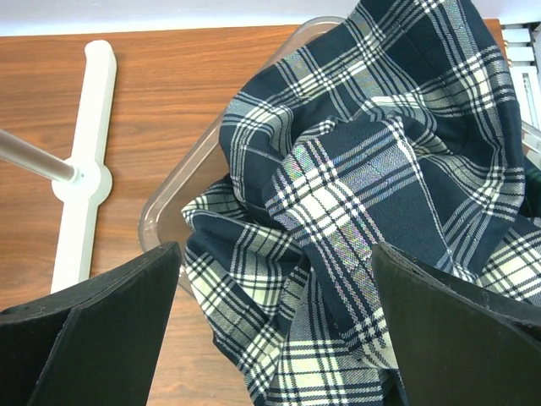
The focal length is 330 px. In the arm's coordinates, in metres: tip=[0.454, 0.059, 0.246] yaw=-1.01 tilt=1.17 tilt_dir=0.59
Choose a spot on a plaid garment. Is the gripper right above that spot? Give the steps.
Plaid garment: pixel (355, 169)
Spot straight below the gripper: (282, 272)
Error right in the picture ≈ 0.045 m
Error up in the picture ≈ 0.052 m
Picture right, in the arm's axes = (cos(yaw), sin(yaw)) = (cos(-1.01), sin(-1.01)) = (0.532, -0.847)
Picture up, in the arm's axes = (-sin(yaw), cos(yaw)) = (0.847, 0.532)
Move = error right × picture right + error up × picture up = 0.045 × (0.532, -0.847) + 0.052 × (0.847, 0.532) = (0.068, -0.010) m
Target = tip + move = (0.454, 0.059) + (0.068, -0.010) = (0.522, 0.049) m
Length of the move = √(0.068² + (-0.010)²) = 0.069 m
Lined up (within 0.02 m)? 0.069 ≥ 0.02, so no
